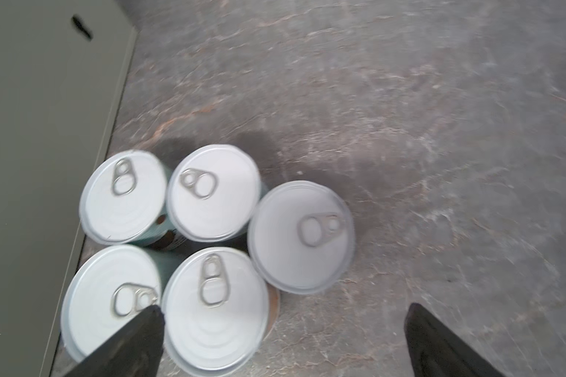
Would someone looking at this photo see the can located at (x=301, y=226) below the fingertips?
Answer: no
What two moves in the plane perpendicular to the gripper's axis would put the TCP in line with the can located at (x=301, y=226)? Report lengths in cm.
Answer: right by 1.4 / down by 2.0
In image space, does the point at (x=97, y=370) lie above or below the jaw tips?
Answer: below
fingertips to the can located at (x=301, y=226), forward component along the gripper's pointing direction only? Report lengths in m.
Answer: 0.083
